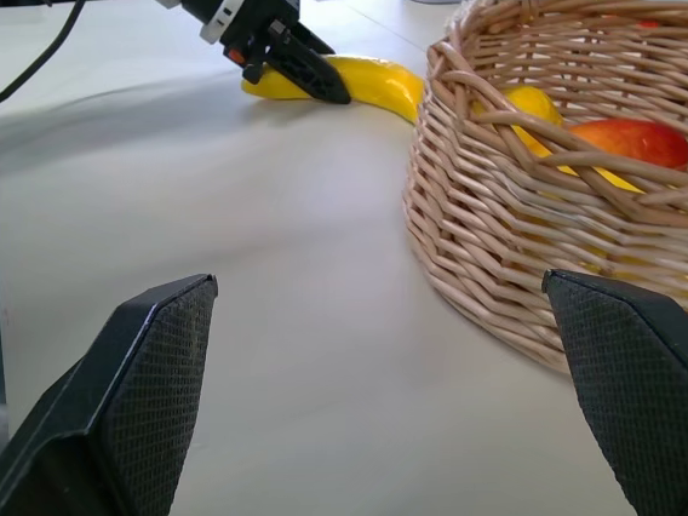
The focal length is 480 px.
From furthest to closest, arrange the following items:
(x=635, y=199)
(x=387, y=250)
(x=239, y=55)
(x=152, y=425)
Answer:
(x=239, y=55) > (x=387, y=250) > (x=635, y=199) > (x=152, y=425)

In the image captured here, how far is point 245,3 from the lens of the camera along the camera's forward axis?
0.324 meters

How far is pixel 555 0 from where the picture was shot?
0.891ft

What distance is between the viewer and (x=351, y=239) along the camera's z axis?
9.96 inches

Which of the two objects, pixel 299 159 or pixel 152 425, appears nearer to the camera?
pixel 152 425

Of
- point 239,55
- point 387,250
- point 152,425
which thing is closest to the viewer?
point 152,425

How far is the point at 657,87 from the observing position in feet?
0.944

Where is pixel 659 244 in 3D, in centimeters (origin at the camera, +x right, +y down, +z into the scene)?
(10.2, -0.4, 15.4)

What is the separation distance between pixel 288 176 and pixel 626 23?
216 millimetres

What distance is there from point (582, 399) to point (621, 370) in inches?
0.64

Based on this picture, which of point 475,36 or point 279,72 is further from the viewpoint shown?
point 279,72

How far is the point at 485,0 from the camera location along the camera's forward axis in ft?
0.850

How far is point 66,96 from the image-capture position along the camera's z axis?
36.9 cm

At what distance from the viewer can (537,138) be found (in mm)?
160

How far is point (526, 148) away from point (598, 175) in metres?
0.025

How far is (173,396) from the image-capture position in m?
0.075

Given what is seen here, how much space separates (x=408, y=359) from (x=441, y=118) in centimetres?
10.1

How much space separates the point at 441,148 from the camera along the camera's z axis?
8.09 inches

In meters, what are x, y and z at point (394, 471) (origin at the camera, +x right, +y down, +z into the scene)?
(0.017, 0.072, 0.160)

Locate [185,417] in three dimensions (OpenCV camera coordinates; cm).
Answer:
(-2.7, 2.7, 8.0)

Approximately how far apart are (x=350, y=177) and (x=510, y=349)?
0.146 meters

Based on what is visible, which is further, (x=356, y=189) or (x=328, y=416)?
(x=356, y=189)

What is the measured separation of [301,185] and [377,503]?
0.188 metres
